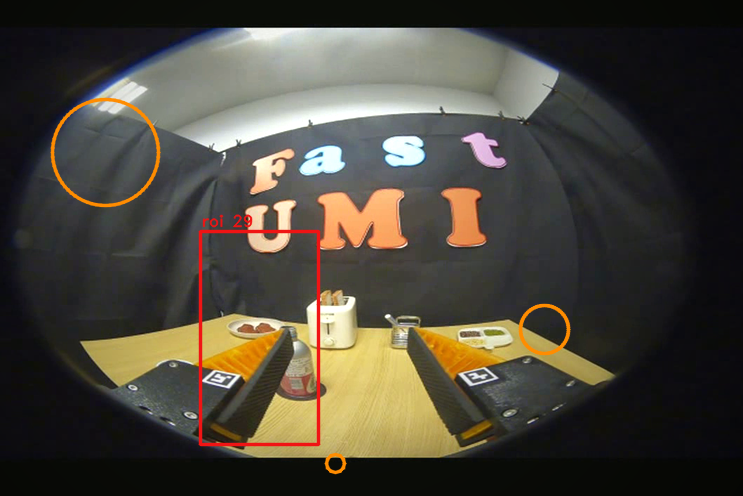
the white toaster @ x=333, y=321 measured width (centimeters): 15.2
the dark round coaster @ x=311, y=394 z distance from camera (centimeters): 39.9
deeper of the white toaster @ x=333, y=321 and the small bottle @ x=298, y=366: white toaster
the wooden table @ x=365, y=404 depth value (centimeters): 36.1
